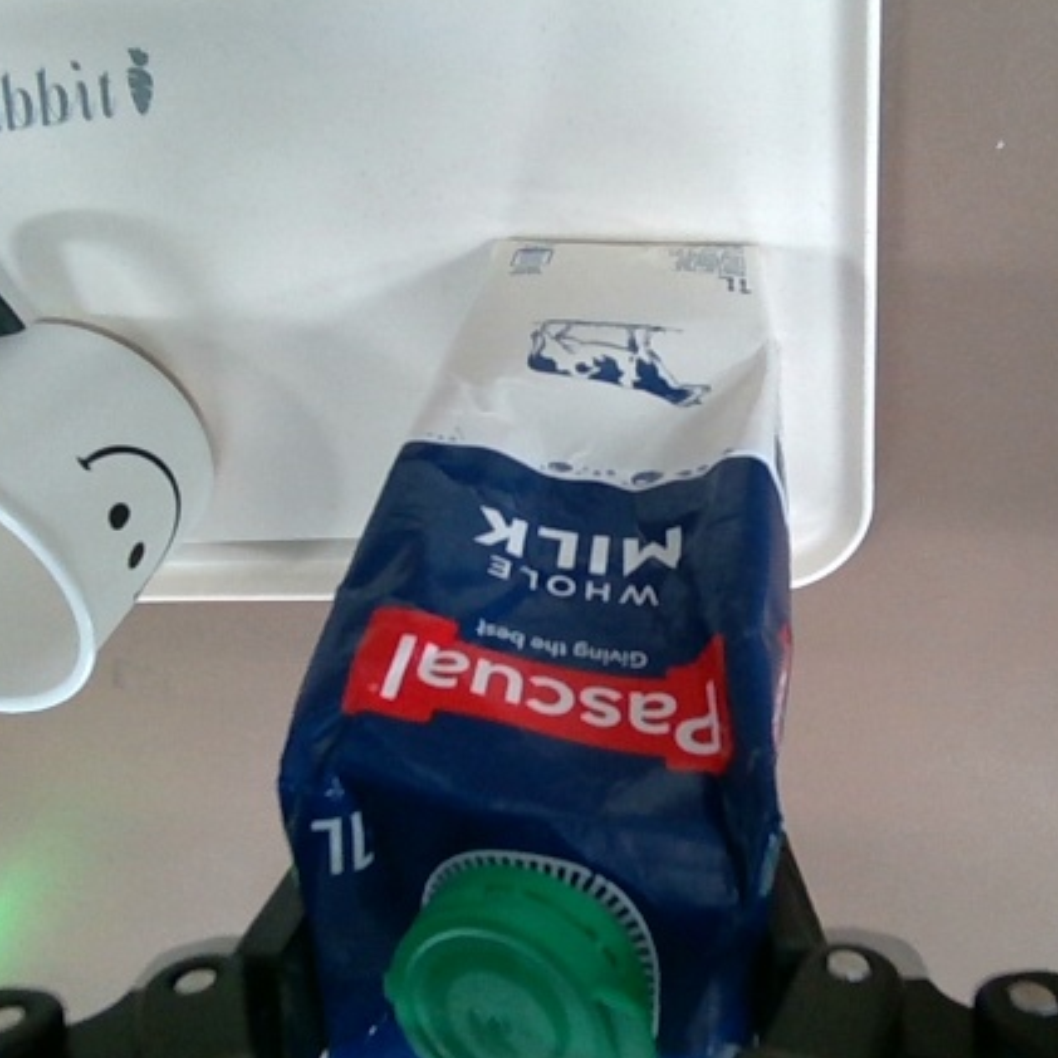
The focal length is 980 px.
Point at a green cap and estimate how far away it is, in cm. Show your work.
Pixel: (518, 993)
Opposite edges: (385, 985), (654, 985)
Size in the image = 654 - 385 = 269 px
Actual size ≈ 3.2 cm
Depth = focal length × actual size / size in the image = 980 × 3.2 / 269 = 11.7 cm
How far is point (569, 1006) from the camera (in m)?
0.110
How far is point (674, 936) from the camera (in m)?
0.113
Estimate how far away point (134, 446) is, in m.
0.294
